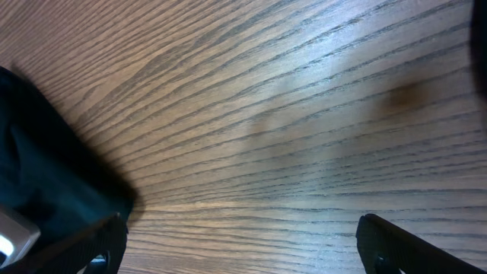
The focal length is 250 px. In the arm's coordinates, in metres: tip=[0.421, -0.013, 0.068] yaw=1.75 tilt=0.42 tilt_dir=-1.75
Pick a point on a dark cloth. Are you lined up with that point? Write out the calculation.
Dark cloth: pixel (59, 189)
Going straight down, the gripper lands at: (286, 159)
Gap right in the picture ≈ -0.211 m
Gap up in the picture ≈ -0.056 m
Picture right, in the arm's axes = (cos(yaw), sin(yaw)) = (cos(1.75), sin(1.75)) = (-0.178, 0.984)
Picture up, in the arm's axes = (-sin(yaw), cos(yaw)) = (-0.984, -0.178)
Move = gap right · picture right + gap up · picture up = -0.211 · (-0.178, 0.984) + (-0.056) · (-0.984, -0.178) = (0.093, -0.198) m
Goal = tip + move = (0.421, -0.013) + (0.093, -0.198) = (0.514, -0.211) m
Length of the move = √(0.093² + (-0.198)²) = 0.219 m
Lined up (within 0.02 m)? 0.219 ≥ 0.02, so no
